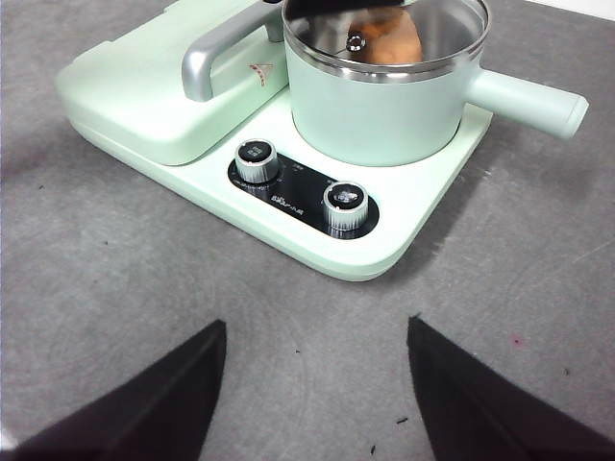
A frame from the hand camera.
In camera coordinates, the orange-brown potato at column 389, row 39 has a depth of 13.1 inches.
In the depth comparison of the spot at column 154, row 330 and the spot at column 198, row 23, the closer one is the spot at column 154, row 330.
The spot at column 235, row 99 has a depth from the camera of 14.7 inches.
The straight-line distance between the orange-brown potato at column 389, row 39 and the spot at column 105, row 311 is 12.0 inches.
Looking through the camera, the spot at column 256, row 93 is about 15.4 inches away.
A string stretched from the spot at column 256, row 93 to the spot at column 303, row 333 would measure 8.5 inches.
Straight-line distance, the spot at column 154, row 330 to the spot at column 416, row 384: 10.6 inches.
